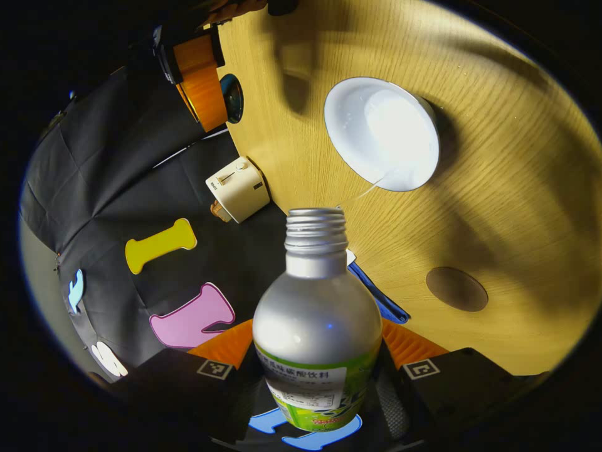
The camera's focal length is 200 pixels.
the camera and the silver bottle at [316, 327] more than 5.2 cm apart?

Yes

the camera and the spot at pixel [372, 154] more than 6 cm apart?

Yes

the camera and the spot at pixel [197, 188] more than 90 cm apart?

No

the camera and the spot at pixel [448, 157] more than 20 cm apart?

No

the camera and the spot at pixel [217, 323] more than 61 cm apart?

No

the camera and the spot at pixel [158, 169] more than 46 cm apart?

Yes

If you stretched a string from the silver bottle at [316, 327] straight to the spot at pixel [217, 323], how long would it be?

48.6 cm

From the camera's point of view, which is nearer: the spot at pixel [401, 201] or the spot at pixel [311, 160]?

The spot at pixel [401, 201]

